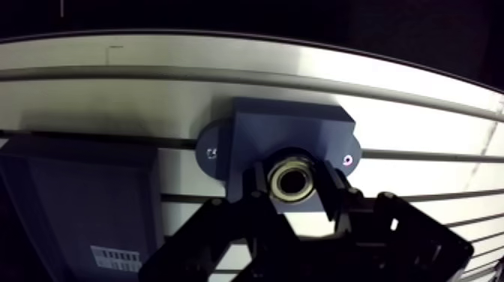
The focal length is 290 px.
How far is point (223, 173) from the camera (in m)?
0.194
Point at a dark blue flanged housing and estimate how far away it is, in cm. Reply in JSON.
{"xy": [289, 127], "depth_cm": 16.6}
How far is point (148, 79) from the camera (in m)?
0.170
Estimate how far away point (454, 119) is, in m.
0.201
